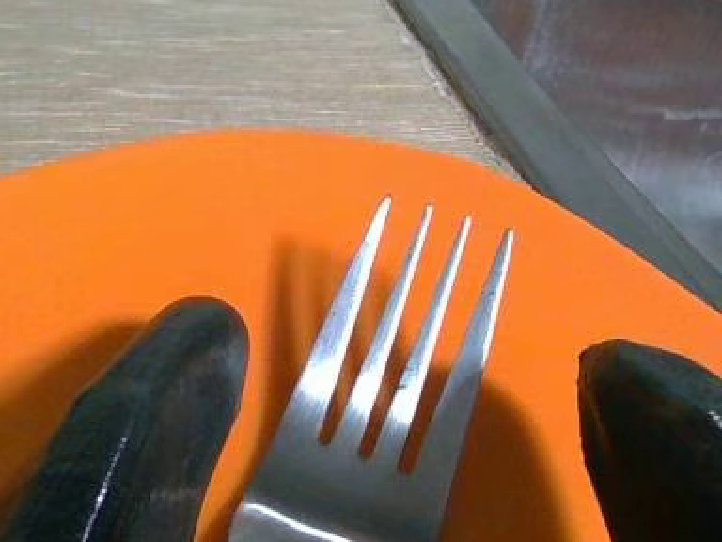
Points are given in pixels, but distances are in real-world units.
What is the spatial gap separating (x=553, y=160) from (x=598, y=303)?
7.7 cm

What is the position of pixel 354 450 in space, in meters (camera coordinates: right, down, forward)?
(-0.001, 0.026, 0.107)

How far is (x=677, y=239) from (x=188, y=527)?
13.6 centimetres

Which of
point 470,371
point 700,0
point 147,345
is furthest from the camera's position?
point 700,0

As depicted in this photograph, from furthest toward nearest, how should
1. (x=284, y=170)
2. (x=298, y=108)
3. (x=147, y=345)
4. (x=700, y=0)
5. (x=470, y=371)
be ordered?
1. (x=700, y=0)
2. (x=298, y=108)
3. (x=284, y=170)
4. (x=470, y=371)
5. (x=147, y=345)

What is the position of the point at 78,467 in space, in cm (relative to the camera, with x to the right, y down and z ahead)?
(-2.5, 1.7, 6.5)

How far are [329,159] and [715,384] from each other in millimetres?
91

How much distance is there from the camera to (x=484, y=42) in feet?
0.83

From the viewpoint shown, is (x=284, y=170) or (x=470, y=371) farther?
(x=284, y=170)

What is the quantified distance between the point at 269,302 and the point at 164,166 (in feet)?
0.13

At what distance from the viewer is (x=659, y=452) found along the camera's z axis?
0.08 metres

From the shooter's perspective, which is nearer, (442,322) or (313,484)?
(313,484)

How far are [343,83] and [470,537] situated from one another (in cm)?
14.1

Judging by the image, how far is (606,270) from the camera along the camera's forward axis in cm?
13.7

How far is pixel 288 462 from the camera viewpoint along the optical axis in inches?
4.12

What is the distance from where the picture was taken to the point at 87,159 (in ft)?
0.47

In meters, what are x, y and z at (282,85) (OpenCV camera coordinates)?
(-0.022, -0.050, 0.205)

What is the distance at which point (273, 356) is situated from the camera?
119mm

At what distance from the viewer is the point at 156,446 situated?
2.81 inches

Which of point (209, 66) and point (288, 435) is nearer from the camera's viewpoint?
point (288, 435)

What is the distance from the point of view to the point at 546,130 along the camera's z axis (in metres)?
0.21

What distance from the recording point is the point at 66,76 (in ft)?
0.63
